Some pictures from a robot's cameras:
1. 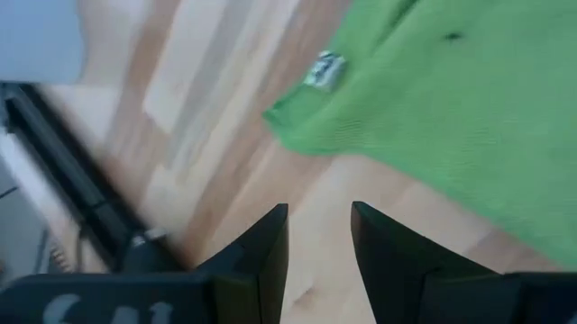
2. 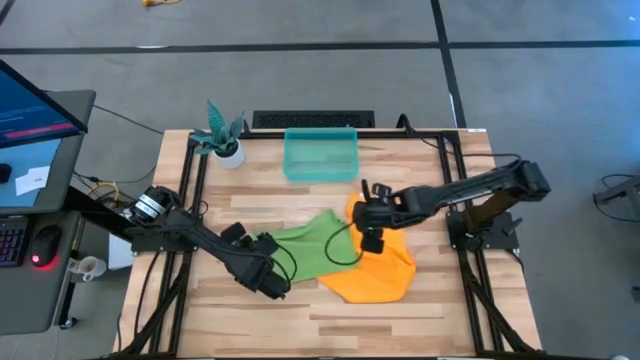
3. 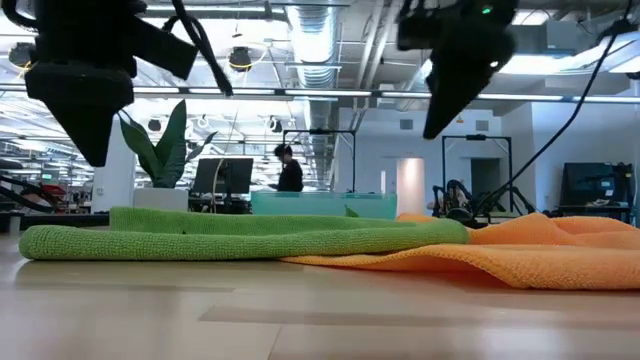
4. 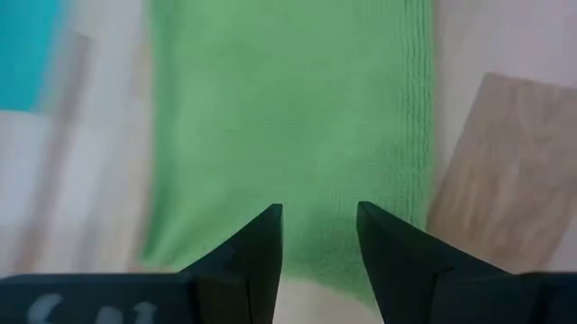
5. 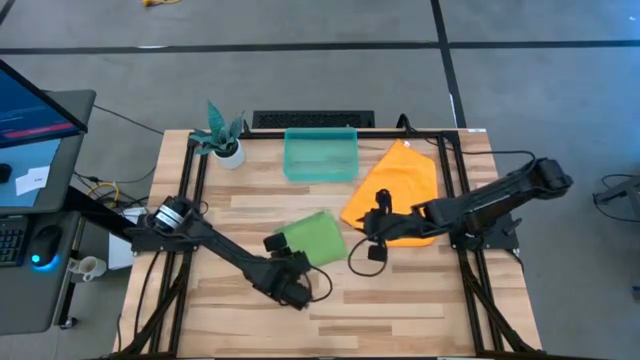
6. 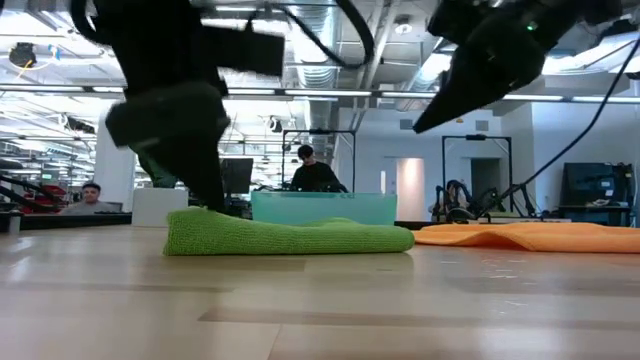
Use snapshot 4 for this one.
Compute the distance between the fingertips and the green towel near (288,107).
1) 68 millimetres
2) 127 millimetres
1)
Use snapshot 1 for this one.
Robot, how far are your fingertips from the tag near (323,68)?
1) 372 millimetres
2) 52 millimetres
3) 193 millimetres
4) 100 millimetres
4)
